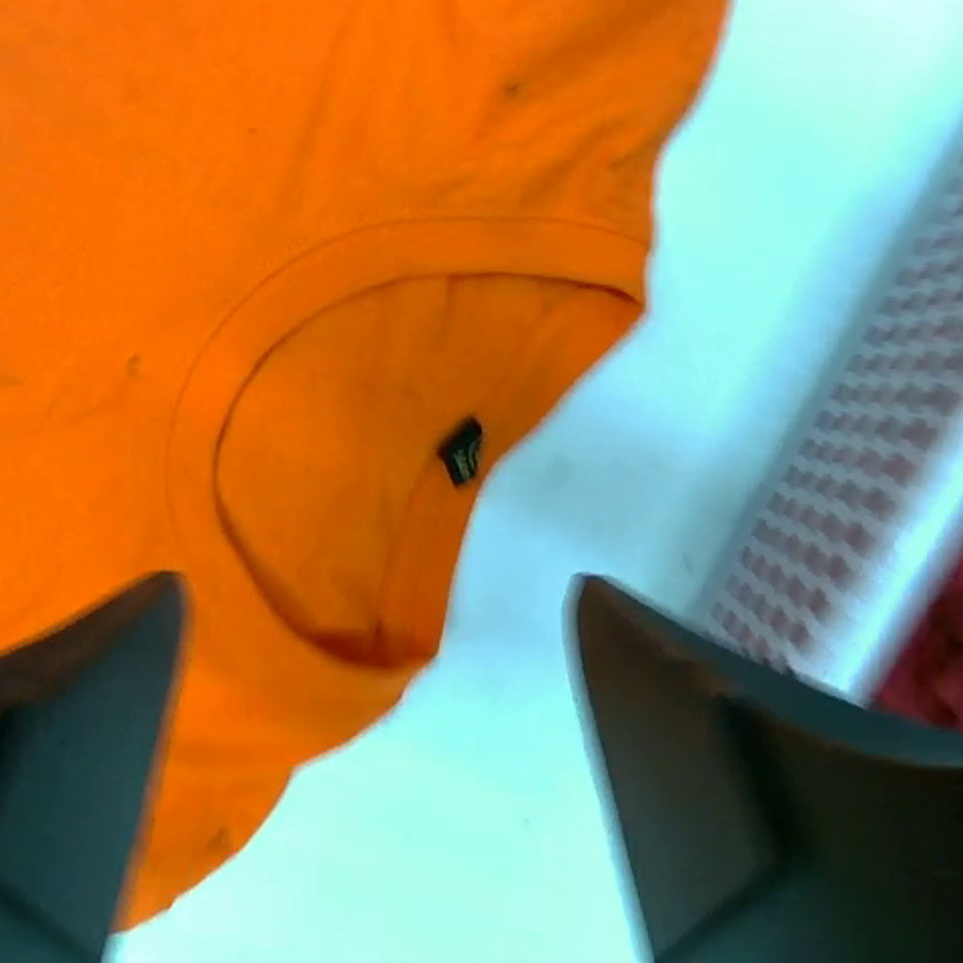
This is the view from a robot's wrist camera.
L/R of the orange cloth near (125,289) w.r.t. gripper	left
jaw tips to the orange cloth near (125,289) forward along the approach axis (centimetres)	11.5
